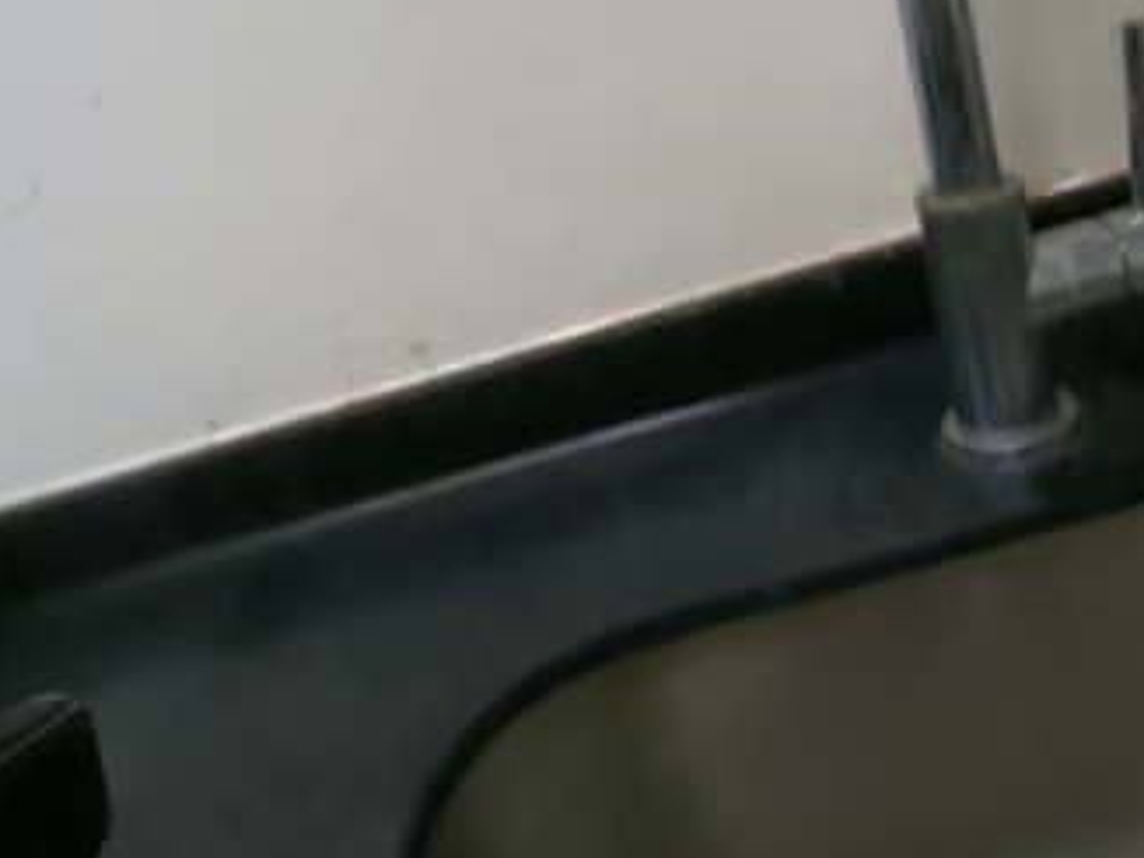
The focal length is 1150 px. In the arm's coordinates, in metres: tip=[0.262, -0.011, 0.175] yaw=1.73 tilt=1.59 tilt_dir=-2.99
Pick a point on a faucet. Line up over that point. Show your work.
Faucet: at (1016, 278)
Where the gripper would land: below the image
Error right in the image: about 0.088 m
Error up in the image: about 0.292 m
Image right, in the arm's axes = (cos(yaw), sin(yaw)) = (cos(1.73), sin(1.73)) = (-0.159, 0.987)
Image up, in the arm's axes = (-sin(yaw), cos(yaw)) = (-0.987, -0.159)
Move = error right * image right + error up * image up = 0.088 * (-0.159, 0.987) + 0.292 * (-0.987, -0.159) = (-0.302, 0.040) m
Target = tip + move = (0.262, -0.011) + (-0.302, 0.040) = (-0.040, 0.029) m
Length of the move = sqrt((-0.302)^2 + 0.040^2) = 0.305 m
Lined up already (within 0.02 m)? 0.305 >= 0.02, so no
